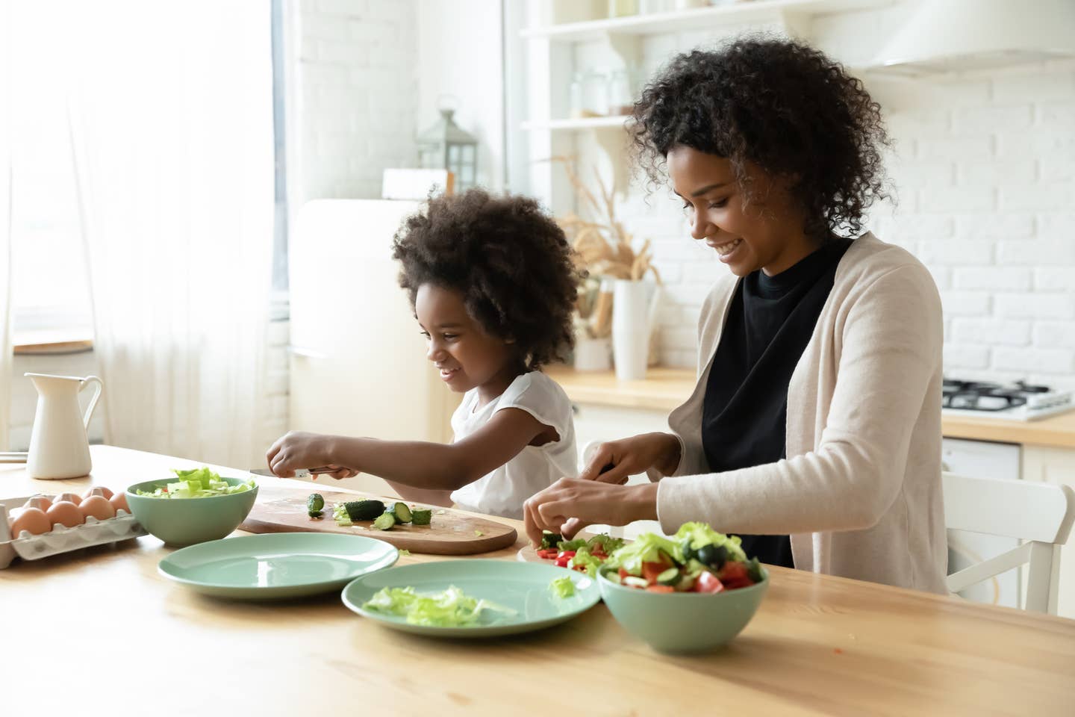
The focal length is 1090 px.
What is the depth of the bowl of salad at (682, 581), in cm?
100.1
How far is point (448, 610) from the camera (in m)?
1.103
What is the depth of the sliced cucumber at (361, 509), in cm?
152.6
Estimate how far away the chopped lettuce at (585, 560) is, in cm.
124.7
